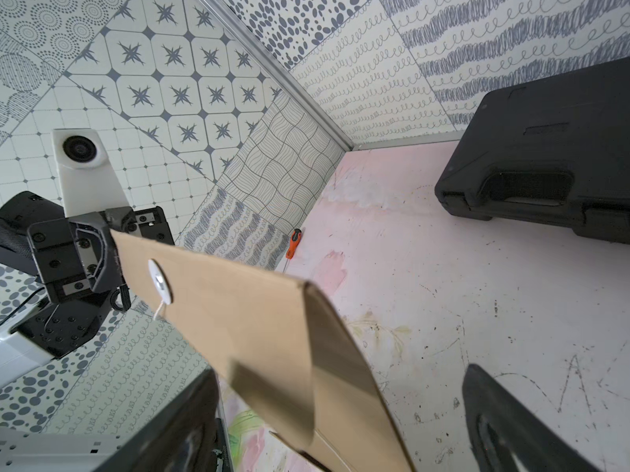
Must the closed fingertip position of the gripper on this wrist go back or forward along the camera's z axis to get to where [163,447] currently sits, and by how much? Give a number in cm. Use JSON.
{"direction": "back", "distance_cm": 2.5}

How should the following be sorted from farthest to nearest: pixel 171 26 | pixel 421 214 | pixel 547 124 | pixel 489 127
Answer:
1. pixel 171 26
2. pixel 421 214
3. pixel 489 127
4. pixel 547 124

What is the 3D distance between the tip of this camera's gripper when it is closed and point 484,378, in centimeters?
4.8

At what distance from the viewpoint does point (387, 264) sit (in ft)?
1.518

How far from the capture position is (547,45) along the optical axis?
30.0cm

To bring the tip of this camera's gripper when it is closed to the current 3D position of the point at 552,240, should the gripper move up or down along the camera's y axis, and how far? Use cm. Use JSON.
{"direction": "up", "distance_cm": 4.4}

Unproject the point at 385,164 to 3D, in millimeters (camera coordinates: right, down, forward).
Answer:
(171, -161, 622)

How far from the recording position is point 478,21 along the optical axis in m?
0.327

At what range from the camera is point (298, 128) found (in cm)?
79.6

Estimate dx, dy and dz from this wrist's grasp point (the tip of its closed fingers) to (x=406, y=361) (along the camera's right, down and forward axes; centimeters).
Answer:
(11.7, 10.9, 25.5)

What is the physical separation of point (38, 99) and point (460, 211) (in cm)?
80.2

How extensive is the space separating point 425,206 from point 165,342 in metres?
0.732

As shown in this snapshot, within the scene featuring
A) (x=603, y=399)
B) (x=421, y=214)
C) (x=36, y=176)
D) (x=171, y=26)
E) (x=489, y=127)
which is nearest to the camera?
(x=603, y=399)

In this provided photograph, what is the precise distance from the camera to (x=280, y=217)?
822mm

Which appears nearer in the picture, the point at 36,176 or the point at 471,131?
the point at 471,131

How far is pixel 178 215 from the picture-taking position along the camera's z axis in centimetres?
70.0

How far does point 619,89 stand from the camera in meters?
0.244

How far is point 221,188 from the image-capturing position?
73.3cm

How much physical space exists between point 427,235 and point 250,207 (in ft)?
1.685

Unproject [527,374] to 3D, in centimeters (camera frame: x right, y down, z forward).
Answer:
(21.2, 12.9, 24.9)

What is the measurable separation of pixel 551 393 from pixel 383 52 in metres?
0.517

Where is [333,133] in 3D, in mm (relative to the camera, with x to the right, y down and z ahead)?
(60, -298, 819)

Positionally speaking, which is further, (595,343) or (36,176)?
(36,176)

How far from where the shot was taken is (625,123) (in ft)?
0.744

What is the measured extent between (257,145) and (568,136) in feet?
2.197

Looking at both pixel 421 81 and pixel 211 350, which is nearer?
pixel 211 350

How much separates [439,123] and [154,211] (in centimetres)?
52.5
